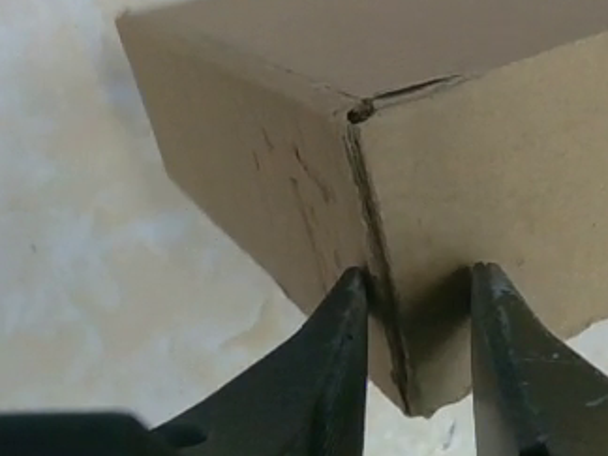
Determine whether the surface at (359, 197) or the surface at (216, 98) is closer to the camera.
The surface at (359, 197)
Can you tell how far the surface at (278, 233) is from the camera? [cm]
About 19.1 centimeters
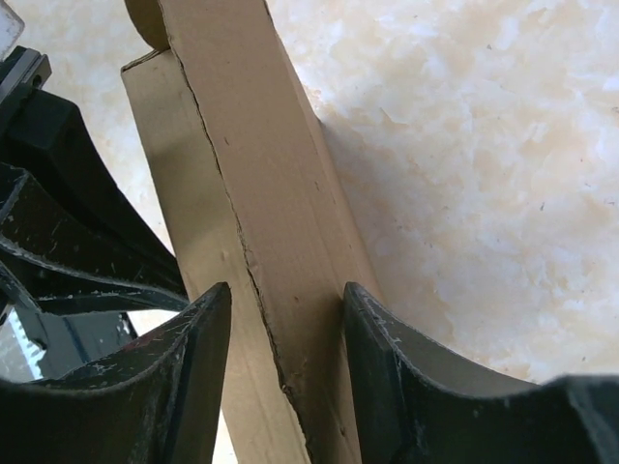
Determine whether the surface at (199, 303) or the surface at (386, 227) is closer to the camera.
The surface at (199, 303)
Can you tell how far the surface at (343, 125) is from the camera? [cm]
About 35.4 centimeters
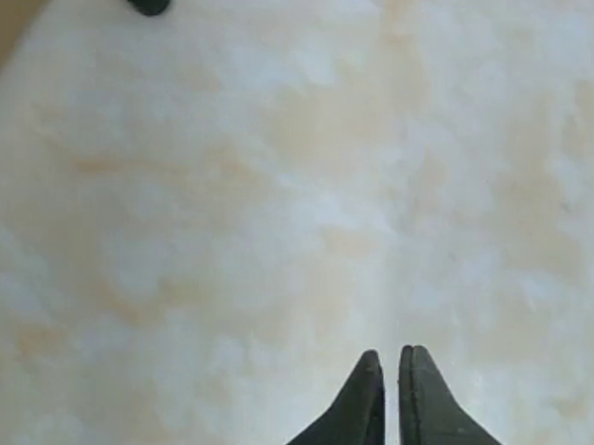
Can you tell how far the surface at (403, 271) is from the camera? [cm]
About 32.5 centimeters
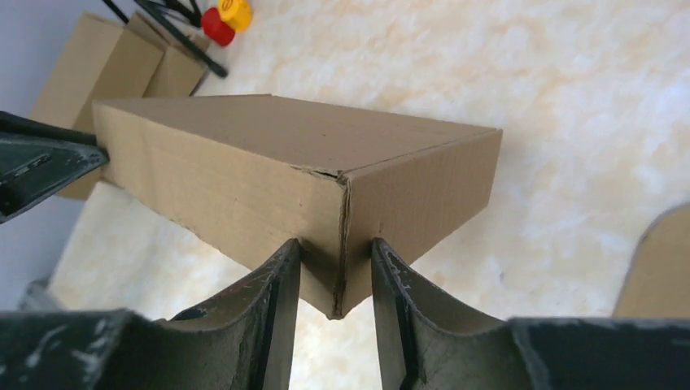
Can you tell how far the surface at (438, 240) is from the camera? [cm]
About 20.8 centimeters
